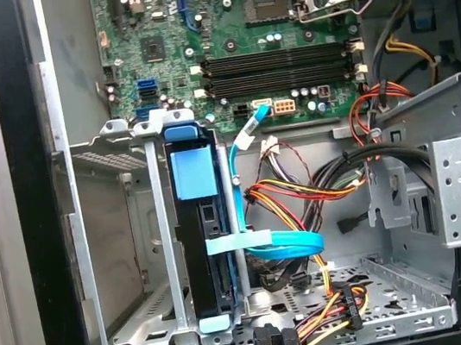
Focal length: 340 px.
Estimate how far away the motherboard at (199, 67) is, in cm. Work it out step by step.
Physical size: about 23.5 cm
Edges: (104, 67), (363, 67)
Size in pixels = 363 - 104 = 259 px
Distance from the camera = focal length * physical size / size in pixels = 340 * 23.5 / 259 = 30.8 cm
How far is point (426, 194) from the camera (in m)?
0.34
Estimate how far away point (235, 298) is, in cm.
19.7
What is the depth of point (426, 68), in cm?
34.2
